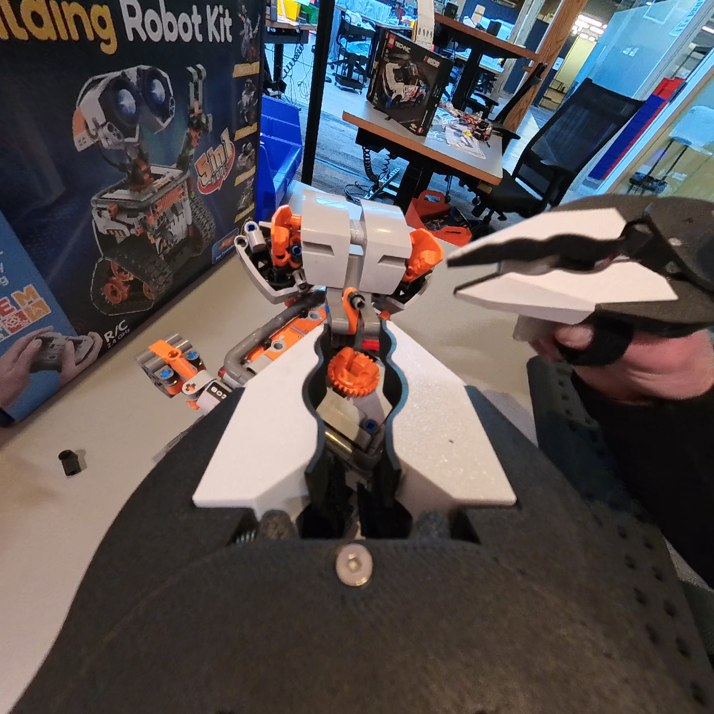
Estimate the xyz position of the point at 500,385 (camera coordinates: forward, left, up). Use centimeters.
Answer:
(35.0, -16.8, -3.4)

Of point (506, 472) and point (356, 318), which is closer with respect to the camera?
point (506, 472)

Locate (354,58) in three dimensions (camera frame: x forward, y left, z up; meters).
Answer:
(4.231, 0.039, 4.215)

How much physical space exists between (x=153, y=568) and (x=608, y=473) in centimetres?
36.8

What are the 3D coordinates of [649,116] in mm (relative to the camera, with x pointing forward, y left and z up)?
(3466, -3388, 2782)

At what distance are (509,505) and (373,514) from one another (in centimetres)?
17.5

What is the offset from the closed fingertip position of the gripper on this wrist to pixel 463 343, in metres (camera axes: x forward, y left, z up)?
(0.230, -0.135, 0.002)

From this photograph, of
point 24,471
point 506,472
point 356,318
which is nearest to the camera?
point 506,472

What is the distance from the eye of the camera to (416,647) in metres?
0.04

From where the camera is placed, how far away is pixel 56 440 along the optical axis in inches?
8.13

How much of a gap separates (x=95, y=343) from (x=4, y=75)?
0.16m

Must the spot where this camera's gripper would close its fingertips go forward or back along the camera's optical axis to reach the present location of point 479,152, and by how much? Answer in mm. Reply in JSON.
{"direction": "forward", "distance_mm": 1323}

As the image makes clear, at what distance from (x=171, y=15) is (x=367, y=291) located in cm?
21.5

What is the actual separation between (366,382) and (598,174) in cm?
592.5

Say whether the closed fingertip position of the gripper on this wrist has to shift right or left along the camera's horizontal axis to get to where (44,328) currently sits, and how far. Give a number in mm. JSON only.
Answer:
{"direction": "left", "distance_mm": 202}

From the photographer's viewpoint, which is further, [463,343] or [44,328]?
[463,343]

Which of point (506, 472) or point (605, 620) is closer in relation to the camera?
point (605, 620)

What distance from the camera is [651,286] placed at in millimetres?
149

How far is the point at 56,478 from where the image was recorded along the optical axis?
19.3 centimetres

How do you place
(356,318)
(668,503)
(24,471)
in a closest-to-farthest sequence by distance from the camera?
(356,318)
(24,471)
(668,503)

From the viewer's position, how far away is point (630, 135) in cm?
367.9

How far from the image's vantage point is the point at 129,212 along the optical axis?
0.21 meters

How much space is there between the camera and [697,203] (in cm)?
17.0

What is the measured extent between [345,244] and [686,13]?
5698 mm

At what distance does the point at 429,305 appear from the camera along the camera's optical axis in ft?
1.36

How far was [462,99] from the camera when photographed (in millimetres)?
2079

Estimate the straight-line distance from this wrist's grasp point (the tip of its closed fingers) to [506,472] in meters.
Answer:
0.10
